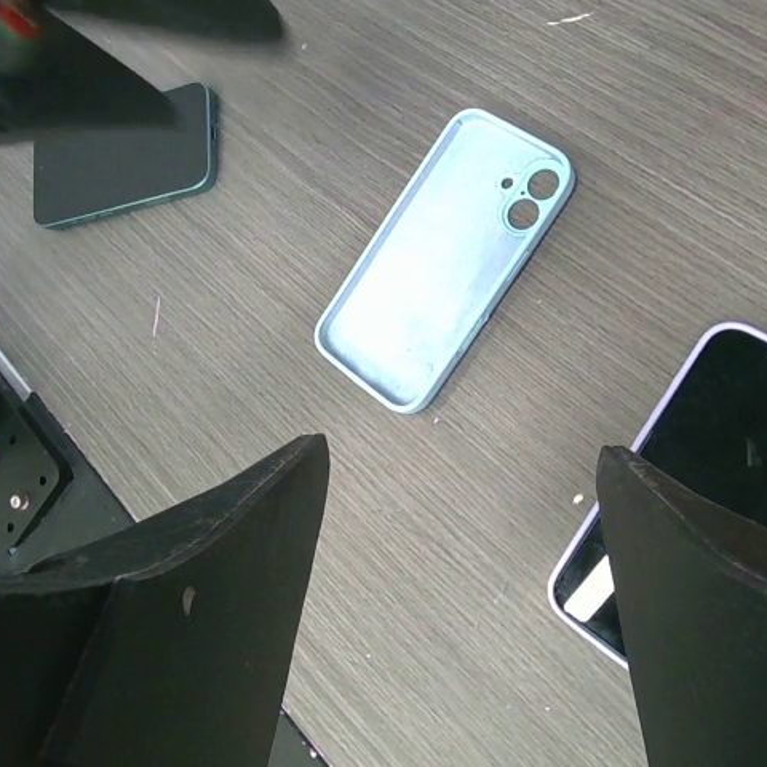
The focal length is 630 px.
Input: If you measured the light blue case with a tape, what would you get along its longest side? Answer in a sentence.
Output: At full length, the light blue case measures close to 15.4cm.
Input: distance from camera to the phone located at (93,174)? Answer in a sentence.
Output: The camera sees the phone located at (93,174) at a depth of 40.5cm.
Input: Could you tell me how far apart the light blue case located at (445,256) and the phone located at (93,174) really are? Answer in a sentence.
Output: As the crow flies, the light blue case located at (445,256) to the phone located at (93,174) is 25.8cm.
